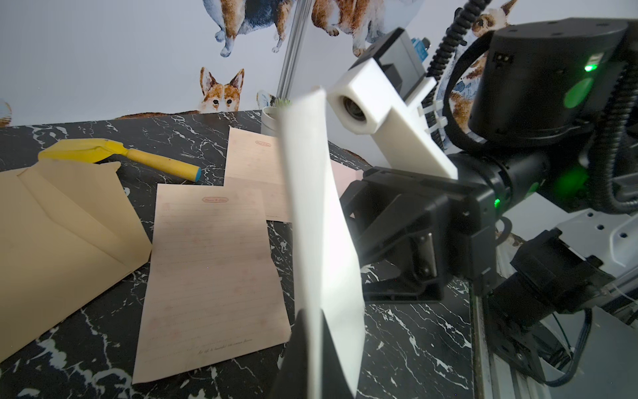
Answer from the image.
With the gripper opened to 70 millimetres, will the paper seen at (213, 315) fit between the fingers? no
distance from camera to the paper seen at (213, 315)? ~0.233 metres
